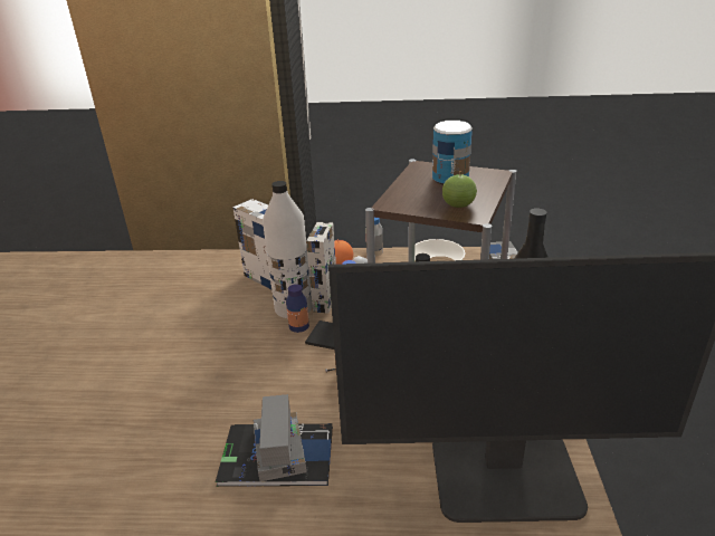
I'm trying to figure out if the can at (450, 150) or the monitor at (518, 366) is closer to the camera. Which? the monitor
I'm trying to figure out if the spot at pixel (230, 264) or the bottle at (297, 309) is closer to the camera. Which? the bottle at (297, 309)
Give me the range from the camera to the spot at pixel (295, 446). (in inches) 38.0 inches
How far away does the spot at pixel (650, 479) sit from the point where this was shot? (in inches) 72.3 inches
